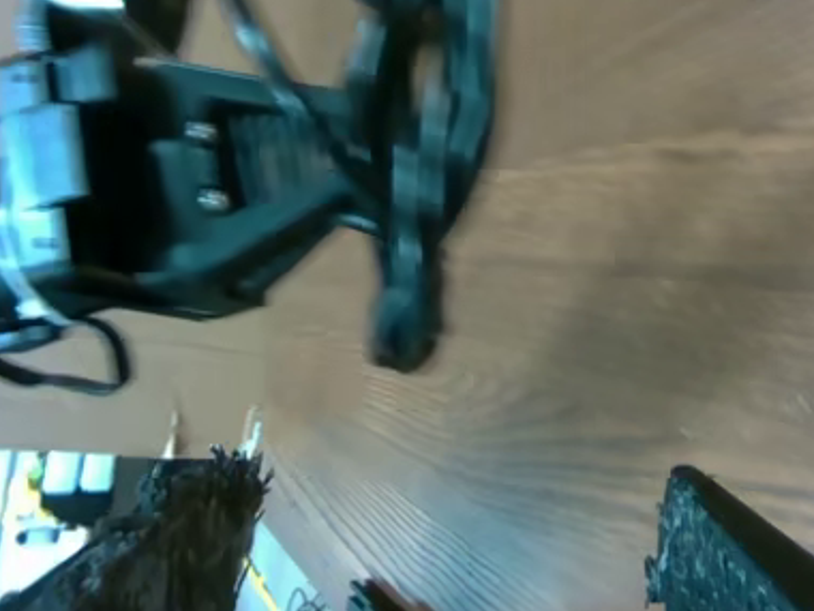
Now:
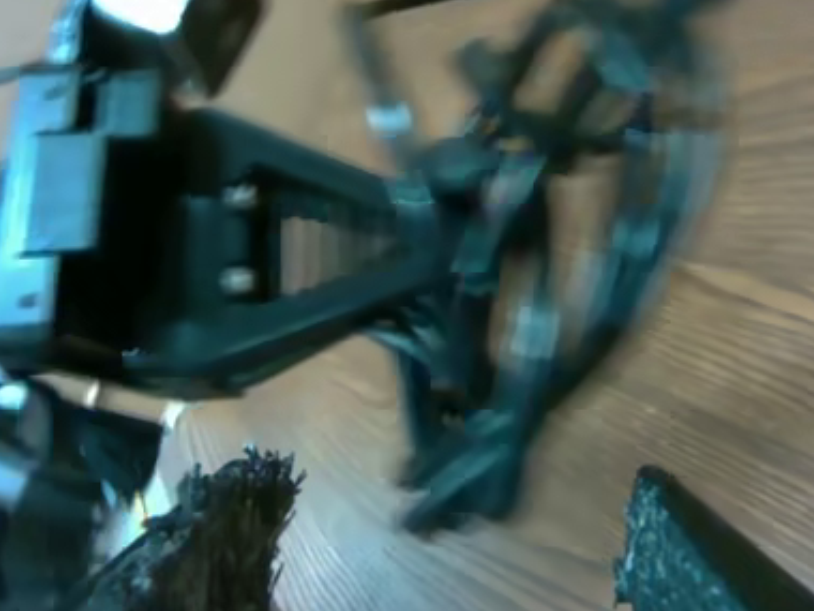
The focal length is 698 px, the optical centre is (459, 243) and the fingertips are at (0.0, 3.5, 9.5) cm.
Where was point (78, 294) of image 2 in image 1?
[86, 234]
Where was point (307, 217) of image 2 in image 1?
[261, 136]
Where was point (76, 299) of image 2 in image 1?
[85, 238]
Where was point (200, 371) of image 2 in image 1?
[207, 279]
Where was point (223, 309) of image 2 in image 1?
[207, 224]
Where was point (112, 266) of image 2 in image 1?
[110, 212]
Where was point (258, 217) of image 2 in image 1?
[221, 146]
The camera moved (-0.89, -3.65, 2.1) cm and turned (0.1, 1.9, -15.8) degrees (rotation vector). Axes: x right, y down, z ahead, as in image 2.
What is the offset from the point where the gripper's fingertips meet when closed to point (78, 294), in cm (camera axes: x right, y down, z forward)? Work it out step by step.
Same point in image 1: (86, 234)
Lens distortion: small
Corrected for the turn = (86, 234) rotated by (-0.1, -1.9, 15.8) degrees = (73, 129)
Shift in y = 129 - 294 = -165 px
Pixels from centre = 129 - 243 = -114 px
Depth = (focal length * move down - pixels from centre * move ahead) / shift = (698 * (-3.65) - (-114) * 2.1) / (-165) = (-2547.7 - (-239.4)) / (-165) = -2308.3 / (-165) = 14.0 cm
Right of the camera = (x - centre x) * depth / focal length = (78 - 459) * 14.0 / 698 = -7.6 cm
Down from the camera = (y - centre y) * depth / focal length = (294 - 243) * 14.0 / 698 = 1.0 cm
From the fingertips = (right, down, depth) - fingertips = (-7.6, 1.0, 14.0) - (0.0, 3.5, 9.5) = (-7.6, -2.5, 4.5) cm
Between the fingers? no
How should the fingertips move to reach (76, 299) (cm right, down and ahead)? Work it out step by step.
Same point in image 1: (85, 238)
Lens distortion: small
Corrected for the turn = (85, 238) rotated by (-0.1, -1.9, 15.8) degrees = (71, 132)
Shift in y = 132 - 299 = -167 px
Pixels from centre = 132 - 243 = -111 px
Depth = (focal length * move down - pixels from centre * move ahead) / shift = (698 * (-3.65) - (-111) * 2.1) / (-167) = (-2547.7 - (-233.1)) / (-167) = -2314.6 / (-167) = 13.9 cm
Right of the camera = (x - centre x) * depth / focal length = (76 - 459) * 13.9 / 698 = -7.6 cm
Down from the camera = (y - centre y) * depth / focal length = (299 - 243) * 13.9 / 698 = 1.1 cm
From the fingertips = (right, down, depth) - fingertips = (-7.6, 1.1, 13.9) - (0.0, 3.5, 9.5) = (-7.6, -2.4, 4.4) cm
Between the fingers? no
